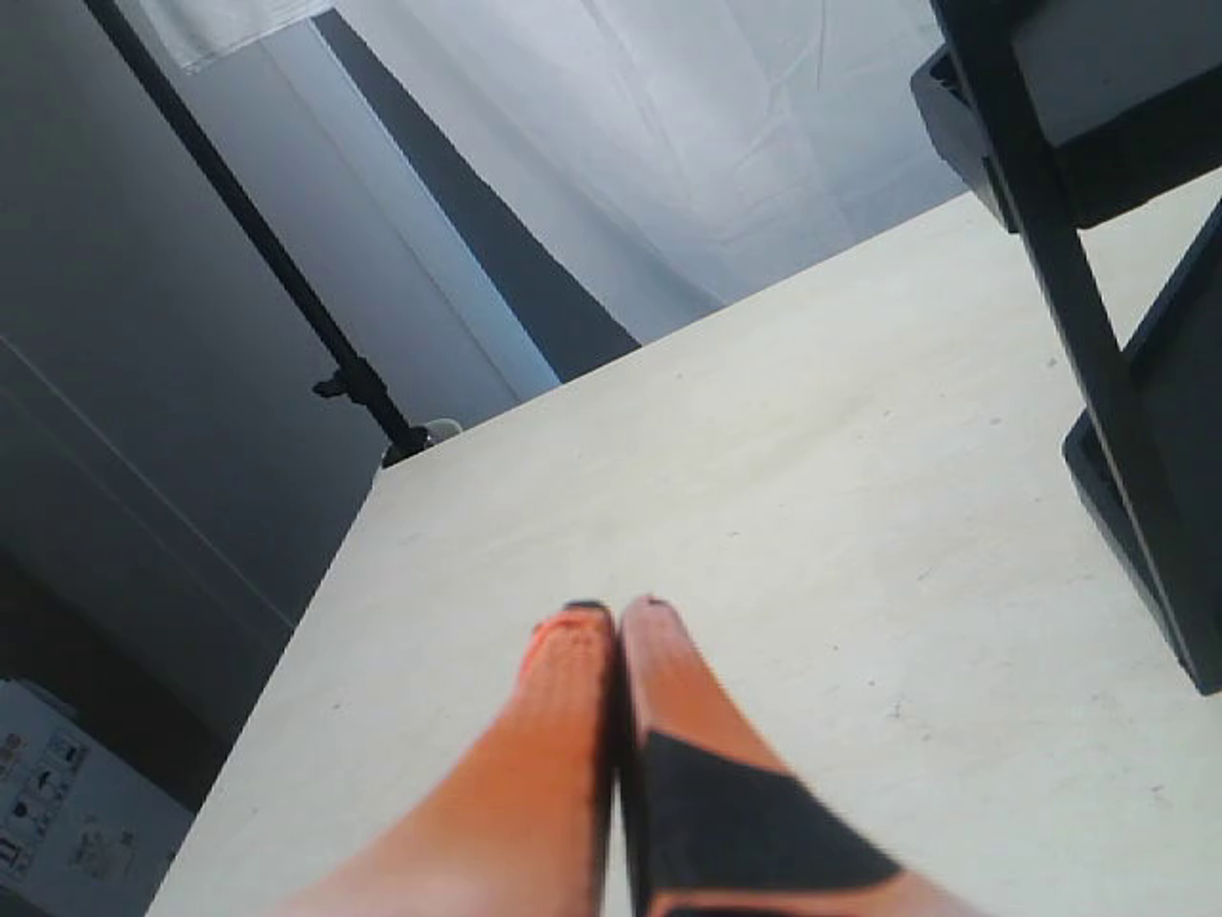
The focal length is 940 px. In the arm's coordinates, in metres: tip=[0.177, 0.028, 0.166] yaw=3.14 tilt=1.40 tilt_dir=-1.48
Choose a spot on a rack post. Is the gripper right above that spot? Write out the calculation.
Rack post: at (1091, 342)
Going straight down, the gripper lands: below the image
Error right in the image ≈ 0.098 m
Error up in the image ≈ 0.134 m
Image right, in the arm's axes = (cos(yaw), sin(yaw)) = (cos(3.14), sin(3.14)) = (-1.000, 0.002)
Image up, in the arm's axes = (-sin(yaw), cos(yaw)) = (-0.002, -1.000)
Move = error right × image right + error up × image up = 0.098 × (-1.000, 0.002) + 0.134 × (-0.002, -1.000) = (-0.098, -0.134) m
New position = tip + move = (0.177, 0.028) + (-0.098, -0.134) = (0.079, -0.106) m
Distance to move = √((-0.098)² + (-0.134)²) = 0.166 m
Lined up (within 0.02 m)? 0.166 ≥ 0.02, so no
